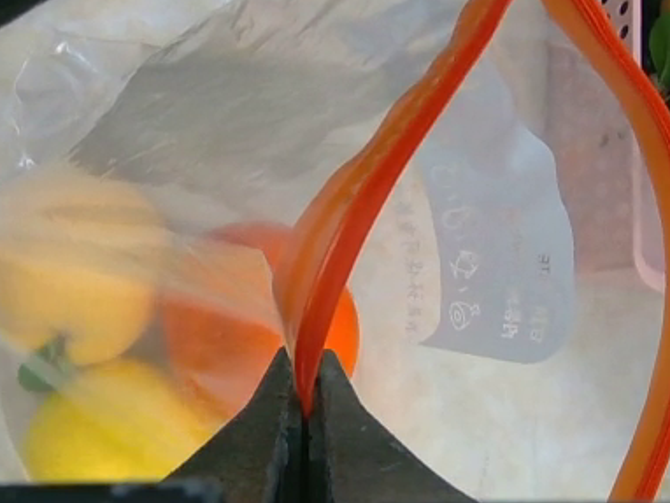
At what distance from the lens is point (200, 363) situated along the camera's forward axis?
0.913 feet

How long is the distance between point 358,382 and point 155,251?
0.138m

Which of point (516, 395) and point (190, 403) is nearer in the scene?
point (190, 403)

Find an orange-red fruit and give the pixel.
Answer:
[256,328]

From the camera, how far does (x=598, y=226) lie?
0.410 m

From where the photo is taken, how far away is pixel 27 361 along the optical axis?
0.296m

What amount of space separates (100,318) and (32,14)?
16.7 cm

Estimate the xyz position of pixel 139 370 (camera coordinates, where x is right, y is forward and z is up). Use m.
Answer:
(-0.081, 0.279, -0.050)

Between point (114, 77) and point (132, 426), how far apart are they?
0.185 meters

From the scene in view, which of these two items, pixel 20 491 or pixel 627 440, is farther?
pixel 627 440

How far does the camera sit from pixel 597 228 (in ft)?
1.352

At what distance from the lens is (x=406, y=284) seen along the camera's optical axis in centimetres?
40.2

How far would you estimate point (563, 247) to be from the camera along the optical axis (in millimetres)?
435

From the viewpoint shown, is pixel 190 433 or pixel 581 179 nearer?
pixel 190 433

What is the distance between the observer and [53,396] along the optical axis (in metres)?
0.281

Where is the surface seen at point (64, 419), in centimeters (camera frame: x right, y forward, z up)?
(-11.2, 27.4, -6.9)

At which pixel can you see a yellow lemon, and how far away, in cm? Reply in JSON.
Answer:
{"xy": [113, 419], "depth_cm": 27.0}

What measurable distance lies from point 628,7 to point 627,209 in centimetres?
11.3

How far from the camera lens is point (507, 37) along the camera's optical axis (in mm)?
456
